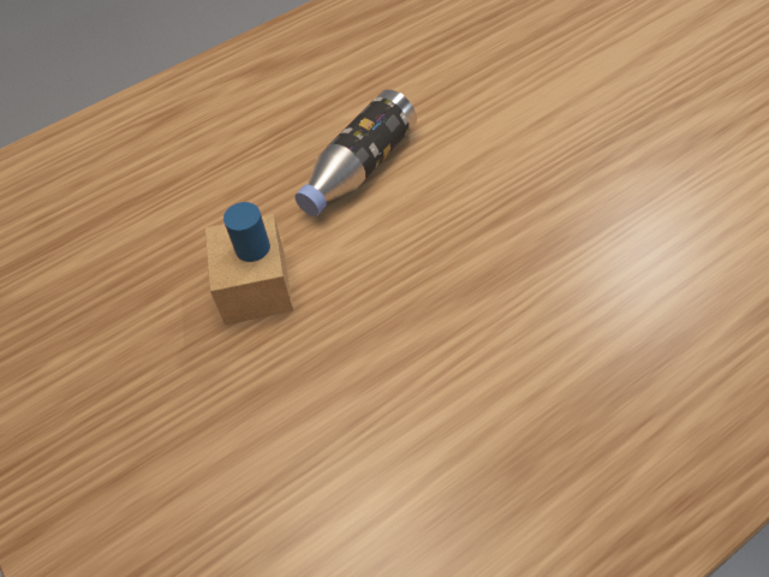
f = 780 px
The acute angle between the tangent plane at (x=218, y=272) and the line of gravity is 90 deg.
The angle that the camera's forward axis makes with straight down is 37 deg.
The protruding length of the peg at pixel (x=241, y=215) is 4.4 cm.
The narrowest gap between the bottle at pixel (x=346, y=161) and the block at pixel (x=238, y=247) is 4.4 cm.
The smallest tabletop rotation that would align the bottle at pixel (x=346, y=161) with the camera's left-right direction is 55 deg.
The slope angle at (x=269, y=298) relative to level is 90 deg.
